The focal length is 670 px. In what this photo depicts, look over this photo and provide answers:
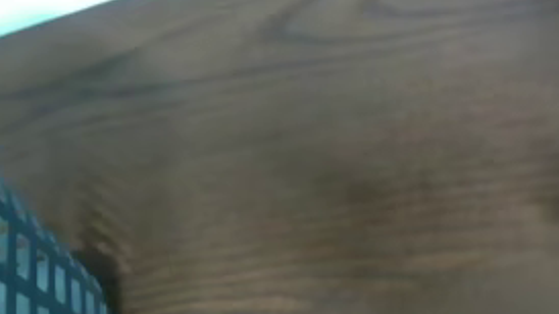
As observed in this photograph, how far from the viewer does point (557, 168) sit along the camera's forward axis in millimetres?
482

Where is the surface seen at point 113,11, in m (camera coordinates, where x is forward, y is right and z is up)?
(0.673, -0.170, 0.148)

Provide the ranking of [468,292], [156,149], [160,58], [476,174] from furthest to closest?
[160,58] → [156,149] → [476,174] → [468,292]

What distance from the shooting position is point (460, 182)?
494 mm

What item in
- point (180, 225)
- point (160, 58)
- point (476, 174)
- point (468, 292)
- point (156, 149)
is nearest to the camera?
point (468, 292)

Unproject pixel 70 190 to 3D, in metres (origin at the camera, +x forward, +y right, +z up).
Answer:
(0.578, -0.186, -0.030)

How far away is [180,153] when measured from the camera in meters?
0.567

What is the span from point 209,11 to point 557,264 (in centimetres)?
37.9

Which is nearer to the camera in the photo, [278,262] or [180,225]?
[278,262]

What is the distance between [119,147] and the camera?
1.924ft

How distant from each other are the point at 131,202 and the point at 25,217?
0.620ft

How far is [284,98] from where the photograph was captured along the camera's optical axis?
567 mm

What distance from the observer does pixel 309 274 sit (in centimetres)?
48.8

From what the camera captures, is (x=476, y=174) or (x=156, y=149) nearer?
(x=476, y=174)

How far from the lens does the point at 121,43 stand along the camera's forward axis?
647 mm

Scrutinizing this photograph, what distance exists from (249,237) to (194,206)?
0.057 meters

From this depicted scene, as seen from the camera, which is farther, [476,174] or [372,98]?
[372,98]

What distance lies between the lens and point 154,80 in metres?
0.615

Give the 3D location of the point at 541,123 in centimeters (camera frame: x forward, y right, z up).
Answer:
(50.1, 19.1, 2.4)

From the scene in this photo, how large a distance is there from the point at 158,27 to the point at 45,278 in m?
0.332

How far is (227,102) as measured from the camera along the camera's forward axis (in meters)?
0.581

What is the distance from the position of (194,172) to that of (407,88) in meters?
0.186

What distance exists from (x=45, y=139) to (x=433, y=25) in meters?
0.363
